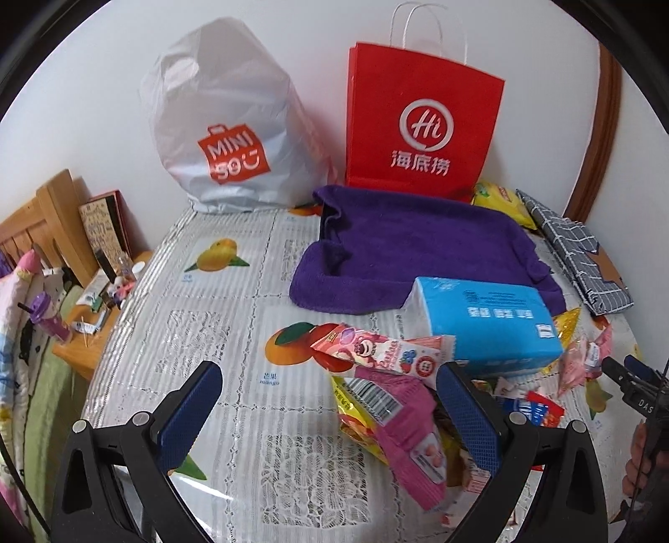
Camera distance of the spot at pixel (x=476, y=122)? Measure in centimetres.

27.8 centimetres.

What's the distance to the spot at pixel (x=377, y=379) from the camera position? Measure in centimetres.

15.9 centimetres.

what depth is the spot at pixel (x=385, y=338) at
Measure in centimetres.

18.7 centimetres.

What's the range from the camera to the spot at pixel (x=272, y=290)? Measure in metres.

0.274 metres.

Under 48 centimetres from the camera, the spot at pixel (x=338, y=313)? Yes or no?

Yes.

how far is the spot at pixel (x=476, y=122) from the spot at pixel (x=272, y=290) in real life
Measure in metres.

0.379 metres.

